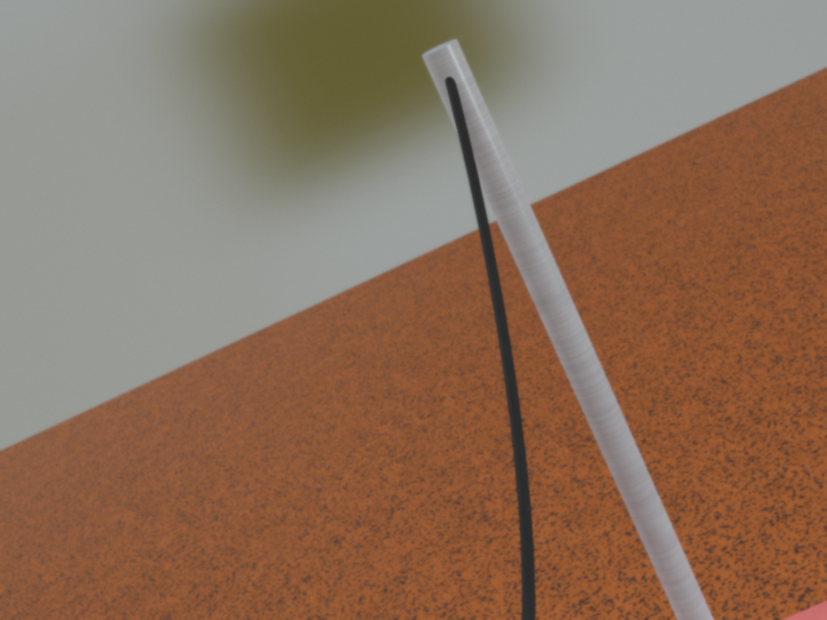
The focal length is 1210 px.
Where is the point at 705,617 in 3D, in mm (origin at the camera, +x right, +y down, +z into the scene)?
(152, 160, 629)

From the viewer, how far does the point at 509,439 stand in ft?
9.567

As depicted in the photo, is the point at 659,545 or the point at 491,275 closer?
the point at 491,275

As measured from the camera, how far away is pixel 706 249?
3.495 m

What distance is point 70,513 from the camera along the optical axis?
3.867 metres

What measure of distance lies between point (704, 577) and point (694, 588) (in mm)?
1518

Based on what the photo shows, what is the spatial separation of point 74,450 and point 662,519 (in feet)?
13.613

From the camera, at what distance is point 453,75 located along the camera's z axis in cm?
54.2

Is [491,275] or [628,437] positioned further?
[628,437]

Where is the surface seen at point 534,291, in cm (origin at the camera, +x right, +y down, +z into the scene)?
(5.7, -0.9, 57.5)

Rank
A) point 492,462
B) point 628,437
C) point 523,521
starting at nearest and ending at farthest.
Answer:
1. point 523,521
2. point 628,437
3. point 492,462

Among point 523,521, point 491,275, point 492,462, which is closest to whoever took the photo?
point 523,521

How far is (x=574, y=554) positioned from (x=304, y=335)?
2.375m

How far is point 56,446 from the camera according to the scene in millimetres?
4672

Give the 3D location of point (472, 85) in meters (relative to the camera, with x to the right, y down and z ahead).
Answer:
(0.026, -0.101, 0.546)

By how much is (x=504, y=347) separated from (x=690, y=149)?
4.214 m

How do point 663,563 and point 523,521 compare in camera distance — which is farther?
point 663,563

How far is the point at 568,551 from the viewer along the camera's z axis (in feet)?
7.665

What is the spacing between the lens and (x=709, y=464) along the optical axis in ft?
7.871

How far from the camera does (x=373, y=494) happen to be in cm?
297.4

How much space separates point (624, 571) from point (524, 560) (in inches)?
72.67

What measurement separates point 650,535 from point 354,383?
125.66 inches

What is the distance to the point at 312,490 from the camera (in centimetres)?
316.4
